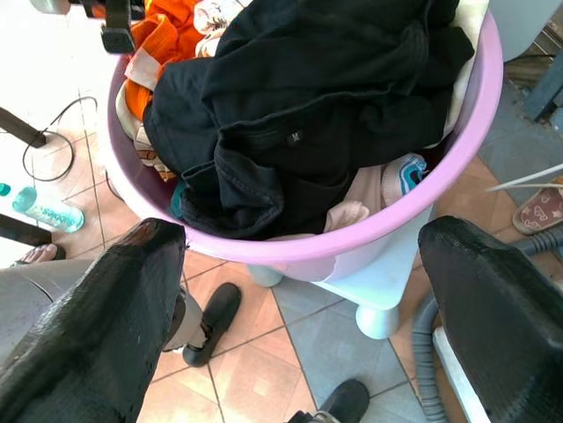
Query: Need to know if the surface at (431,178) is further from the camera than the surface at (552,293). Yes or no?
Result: yes
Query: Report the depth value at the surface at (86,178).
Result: Roughly 1112 mm from the viewpoint.
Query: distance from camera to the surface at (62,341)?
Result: The depth is 56 mm.
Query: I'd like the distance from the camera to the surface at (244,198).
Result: Estimated at 246 mm.
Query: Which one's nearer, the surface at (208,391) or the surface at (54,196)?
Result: the surface at (208,391)
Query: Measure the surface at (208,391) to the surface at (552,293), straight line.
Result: Estimated: 866 mm.
